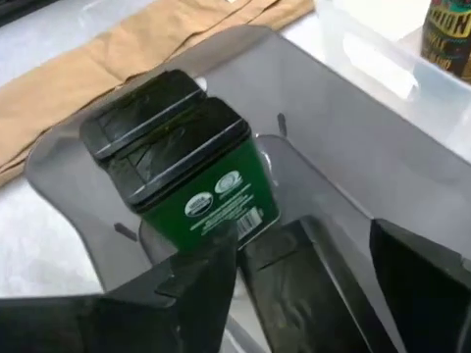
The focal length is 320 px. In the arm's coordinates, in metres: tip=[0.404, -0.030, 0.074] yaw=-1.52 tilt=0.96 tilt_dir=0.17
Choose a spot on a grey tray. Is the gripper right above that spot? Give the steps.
Grey tray: pixel (429, 167)
Spot straight below the gripper: (312, 247)
Offset right in the picture ≈ 0.075 m
Offset up in the picture ≈ 0.075 m
Picture right, in the arm's axes = (cos(yaw), sin(yaw)) = (cos(-1.52), sin(-1.52)) = (0.051, -0.999)
Picture up, in the arm's axes = (-sin(yaw), cos(yaw)) = (0.999, 0.051)
Move = offset right × picture right + offset up × picture up = 0.075 × (0.051, -0.999) + 0.075 × (0.999, 0.051) = (0.079, -0.071) m
New position = tip + move = (0.404, -0.030) + (0.079, -0.071) = (0.483, -0.101) m
Length of the move = √(0.079² + (-0.071)²) = 0.106 m
Lined up (within 0.02 m)? 0.106 ≥ 0.02, so no
